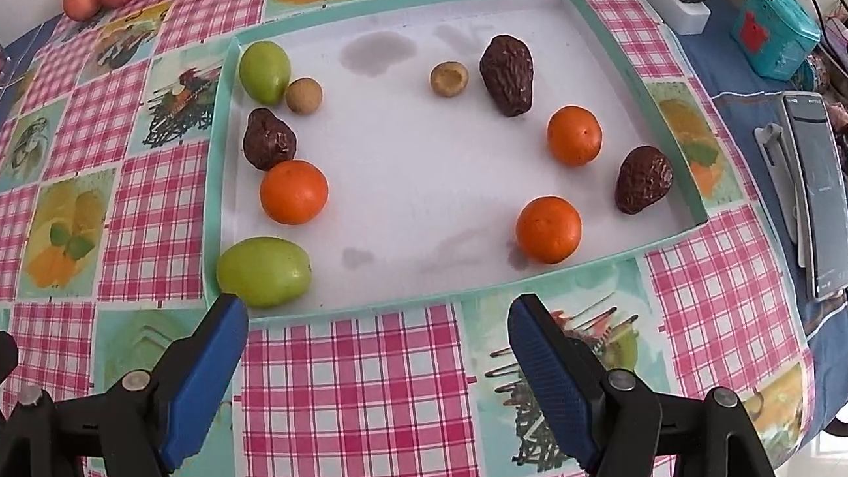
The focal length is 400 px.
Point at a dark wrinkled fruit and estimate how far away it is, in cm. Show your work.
Position in the image: (268, 139)
Opposite edges: (247, 160), (285, 122)
Span in pixels = sqrt((285 - 247)^2 + (160 - 122)^2) = 54 px
True span ≈ 3.3 cm
Depth = focal length * true span / span in pixels = 400 * 3.3 / 54 = 24.4 cm
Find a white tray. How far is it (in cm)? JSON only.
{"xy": [410, 300], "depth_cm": 20.0}
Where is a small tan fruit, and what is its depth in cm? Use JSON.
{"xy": [304, 94], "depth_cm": 26.1}
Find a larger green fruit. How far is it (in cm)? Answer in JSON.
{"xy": [265, 271], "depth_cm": 19.5}
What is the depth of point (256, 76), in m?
0.266
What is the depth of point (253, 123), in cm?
24.3
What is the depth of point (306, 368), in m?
0.198
